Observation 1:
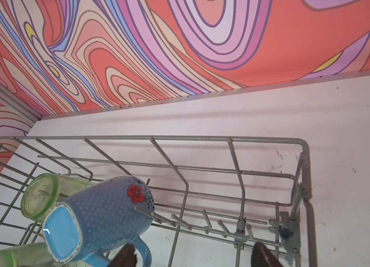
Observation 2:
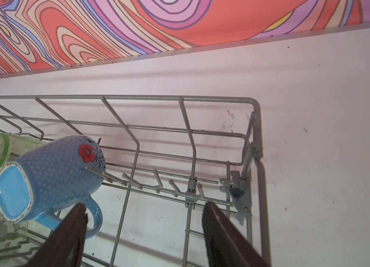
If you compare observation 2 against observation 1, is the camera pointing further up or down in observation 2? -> down
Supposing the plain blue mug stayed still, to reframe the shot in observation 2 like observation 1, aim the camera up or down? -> up
